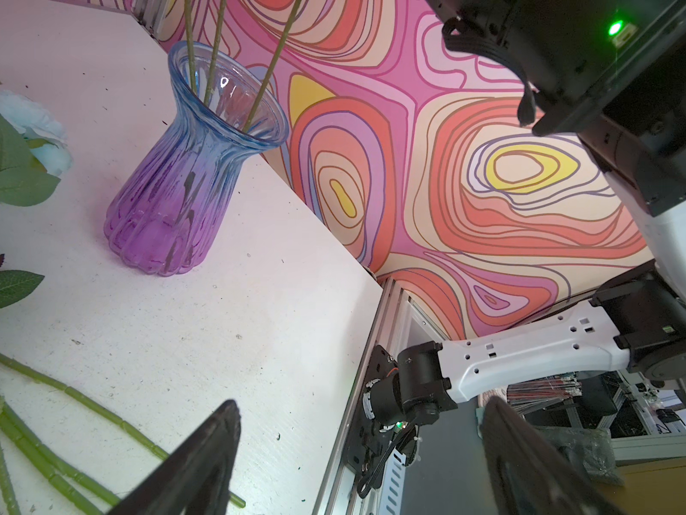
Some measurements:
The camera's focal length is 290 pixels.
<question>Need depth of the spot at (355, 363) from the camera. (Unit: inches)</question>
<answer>The camera sees the spot at (355, 363) at a depth of 19.3 inches.</answer>
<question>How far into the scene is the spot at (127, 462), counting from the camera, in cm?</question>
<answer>In camera coordinates, the spot at (127, 462) has a depth of 26.0 centimetres.</answer>
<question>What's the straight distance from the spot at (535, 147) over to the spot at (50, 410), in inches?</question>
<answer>Measured point to point, the spot at (535, 147) and the spot at (50, 410) are 27.1 inches apart.</answer>
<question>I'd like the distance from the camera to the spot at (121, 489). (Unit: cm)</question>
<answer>Measured from the camera, the spot at (121, 489) is 24.9 centimetres away.</answer>
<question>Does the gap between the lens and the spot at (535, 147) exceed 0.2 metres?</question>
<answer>yes</answer>
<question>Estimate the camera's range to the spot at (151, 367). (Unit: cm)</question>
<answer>Along the camera's viewing axis, the spot at (151, 367) is 30.4 centimetres out.</answer>
